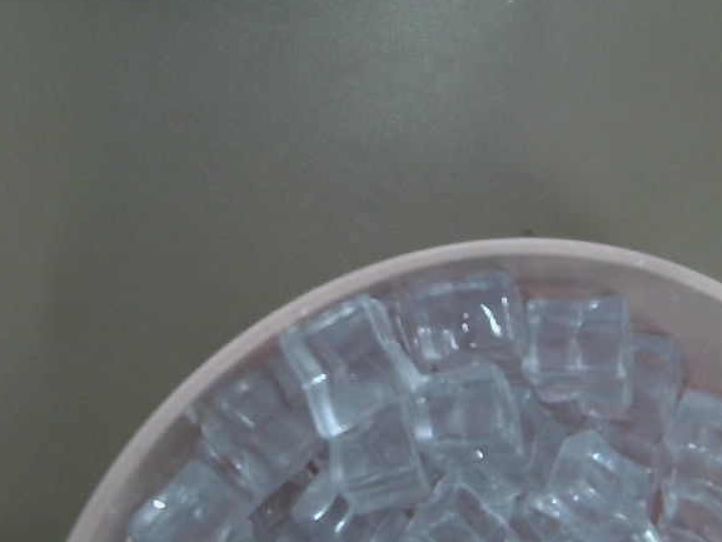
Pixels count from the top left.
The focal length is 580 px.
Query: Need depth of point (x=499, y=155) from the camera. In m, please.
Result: 0.224m
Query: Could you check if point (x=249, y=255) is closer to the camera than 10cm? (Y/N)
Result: N
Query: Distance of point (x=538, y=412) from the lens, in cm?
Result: 17.3cm
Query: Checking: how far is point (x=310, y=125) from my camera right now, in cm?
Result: 21.4cm
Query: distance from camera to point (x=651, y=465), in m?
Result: 0.177m
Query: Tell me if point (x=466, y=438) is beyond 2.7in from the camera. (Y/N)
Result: Y
